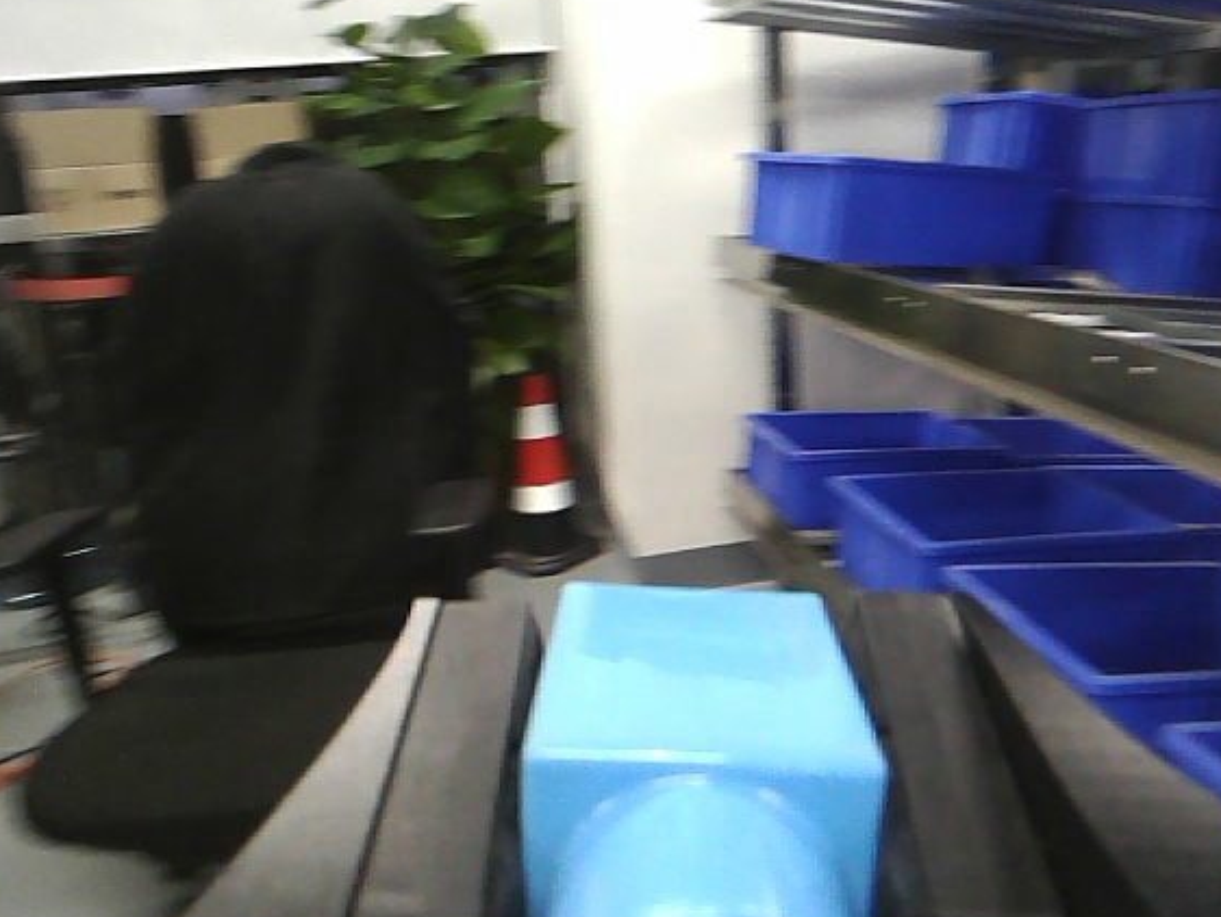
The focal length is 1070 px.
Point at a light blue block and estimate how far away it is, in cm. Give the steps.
Position in the image: (705, 779)
Edges: (522, 762), (883, 762)
Span in the image = 883 - 522 = 361 px
Physical span: about 2.9 cm
Distance from the camera = focal length * physical span / span in the image = 1070 * 2.9 / 361 = 8.6 cm
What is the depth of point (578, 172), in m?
2.550
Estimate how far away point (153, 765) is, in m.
1.196
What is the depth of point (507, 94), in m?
2.575
